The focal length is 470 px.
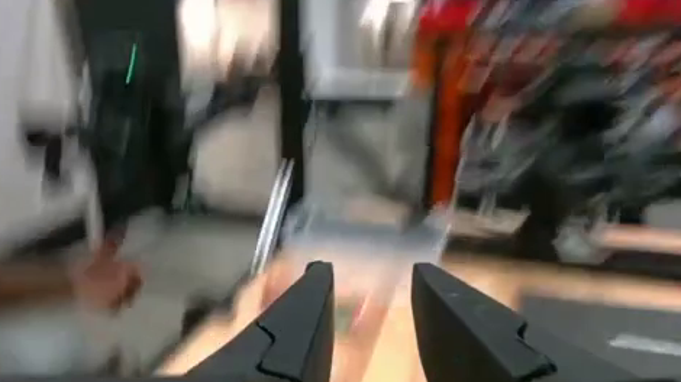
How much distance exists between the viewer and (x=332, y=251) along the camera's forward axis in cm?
56.6

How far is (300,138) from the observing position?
690 mm

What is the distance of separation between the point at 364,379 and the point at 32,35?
2.489m

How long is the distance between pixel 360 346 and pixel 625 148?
31.8cm

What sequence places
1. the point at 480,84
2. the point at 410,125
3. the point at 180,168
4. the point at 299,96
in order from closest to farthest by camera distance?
1. the point at 299,96
2. the point at 180,168
3. the point at 480,84
4. the point at 410,125

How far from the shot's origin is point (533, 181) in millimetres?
491

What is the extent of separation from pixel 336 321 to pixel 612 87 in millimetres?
354

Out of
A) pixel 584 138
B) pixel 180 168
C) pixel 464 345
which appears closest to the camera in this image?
pixel 464 345

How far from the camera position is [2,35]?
2047 mm

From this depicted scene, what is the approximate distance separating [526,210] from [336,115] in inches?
114.25

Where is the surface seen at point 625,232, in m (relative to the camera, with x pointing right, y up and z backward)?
(0.416, -0.061, -0.687)

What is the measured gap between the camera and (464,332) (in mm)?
74

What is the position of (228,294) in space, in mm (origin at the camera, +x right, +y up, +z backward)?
(-132, -121, -540)

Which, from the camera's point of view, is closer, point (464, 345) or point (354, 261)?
point (464, 345)

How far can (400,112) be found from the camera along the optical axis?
8.737ft

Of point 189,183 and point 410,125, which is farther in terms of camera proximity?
point 410,125

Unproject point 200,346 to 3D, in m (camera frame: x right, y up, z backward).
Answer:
(-0.137, -0.153, -0.450)

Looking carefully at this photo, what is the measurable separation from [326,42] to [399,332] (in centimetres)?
381.8

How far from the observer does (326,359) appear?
82 mm

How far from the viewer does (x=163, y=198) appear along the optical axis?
789mm

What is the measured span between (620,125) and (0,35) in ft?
8.120

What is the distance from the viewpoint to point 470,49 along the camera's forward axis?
2.227 m

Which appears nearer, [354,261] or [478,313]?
[478,313]
